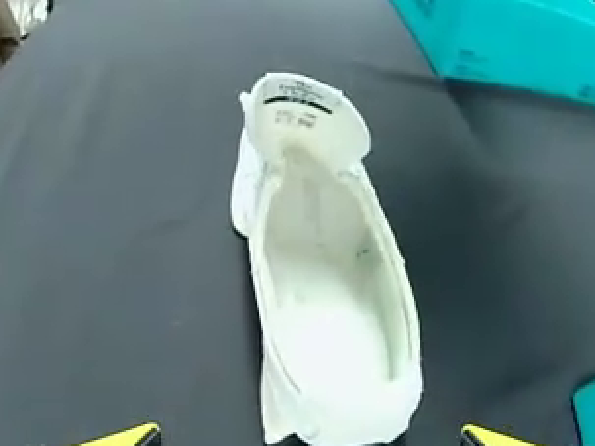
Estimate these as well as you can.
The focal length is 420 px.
Question: At what distance from the camera does the spot at pixel 175,223 appear?
A: 33.2cm
B: 78.2cm
C: 21.6cm
D: 51.0cm
Answer: A

Question: The spot at pixel 505,83 is it farther from camera than the spot at pixel 358,417?
A: Yes
B: No
Answer: A

Question: What distance separates the spot at pixel 323,61 from the camera?
A: 48.9cm
B: 25.8cm
C: 92.7cm
D: 175.6cm
Answer: A

